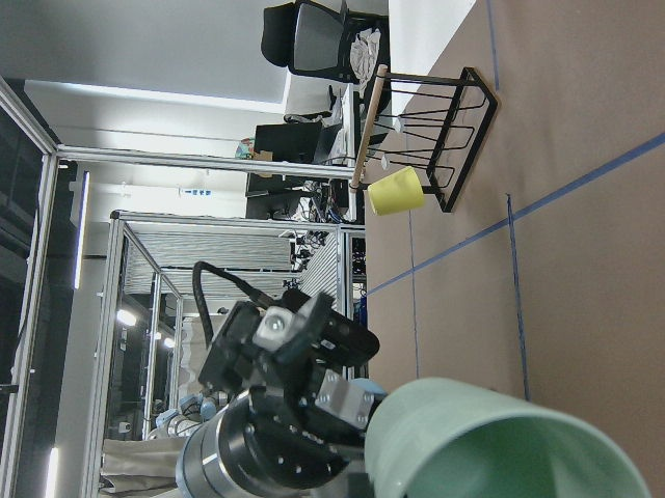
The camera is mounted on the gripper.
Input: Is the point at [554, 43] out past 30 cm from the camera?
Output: yep
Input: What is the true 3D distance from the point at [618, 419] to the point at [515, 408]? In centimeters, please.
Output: 36.8 cm
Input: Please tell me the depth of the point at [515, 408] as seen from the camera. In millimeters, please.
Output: 207 mm
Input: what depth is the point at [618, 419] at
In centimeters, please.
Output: 48.9 cm
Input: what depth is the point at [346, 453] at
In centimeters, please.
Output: 31.8 cm
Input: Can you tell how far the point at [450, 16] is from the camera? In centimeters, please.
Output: 118.2 cm
